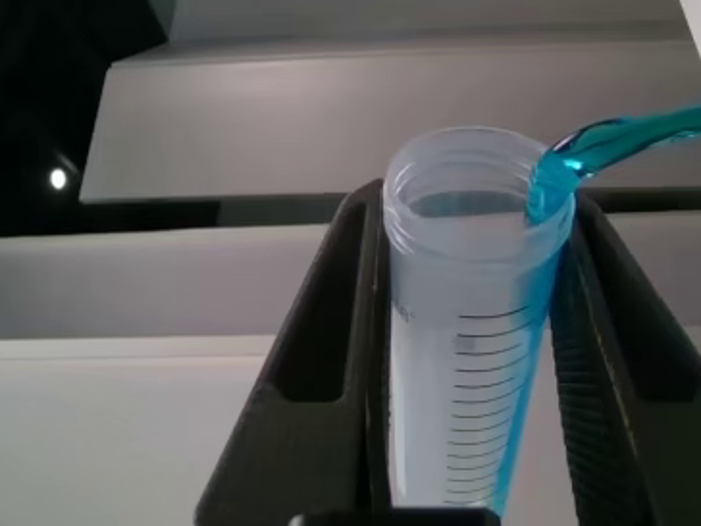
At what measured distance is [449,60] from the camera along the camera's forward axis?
1581 mm

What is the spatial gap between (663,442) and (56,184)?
3.23 m

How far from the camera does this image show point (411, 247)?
0.10 m

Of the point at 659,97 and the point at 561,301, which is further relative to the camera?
the point at 659,97

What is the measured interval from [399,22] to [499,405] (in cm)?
203.9

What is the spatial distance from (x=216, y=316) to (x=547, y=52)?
1.06 meters

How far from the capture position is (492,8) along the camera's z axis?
195.0 cm

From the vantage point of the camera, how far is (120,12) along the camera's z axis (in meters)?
3.39

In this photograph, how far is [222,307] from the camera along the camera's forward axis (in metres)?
1.16

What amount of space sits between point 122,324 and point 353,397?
3.957ft

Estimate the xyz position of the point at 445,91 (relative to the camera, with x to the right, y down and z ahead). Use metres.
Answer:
(0.246, -0.438, 1.556)

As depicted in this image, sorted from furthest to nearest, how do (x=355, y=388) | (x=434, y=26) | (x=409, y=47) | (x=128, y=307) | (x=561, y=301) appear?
(x=434, y=26) → (x=409, y=47) → (x=128, y=307) → (x=561, y=301) → (x=355, y=388)

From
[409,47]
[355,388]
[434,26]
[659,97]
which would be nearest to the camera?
[355,388]

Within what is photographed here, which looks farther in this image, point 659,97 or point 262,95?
point 262,95

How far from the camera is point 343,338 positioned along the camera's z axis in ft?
0.29

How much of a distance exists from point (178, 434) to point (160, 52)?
54.08 inches

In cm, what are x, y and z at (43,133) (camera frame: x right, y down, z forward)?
(-139.9, -59.5, 294.2)

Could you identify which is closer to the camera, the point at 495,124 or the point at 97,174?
the point at 495,124

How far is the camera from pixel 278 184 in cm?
155.9

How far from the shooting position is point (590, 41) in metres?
1.57

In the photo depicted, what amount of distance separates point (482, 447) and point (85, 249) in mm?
1149

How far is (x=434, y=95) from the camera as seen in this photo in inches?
61.27

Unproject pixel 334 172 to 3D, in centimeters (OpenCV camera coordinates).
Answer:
(-3.7, -22.4, 153.8)
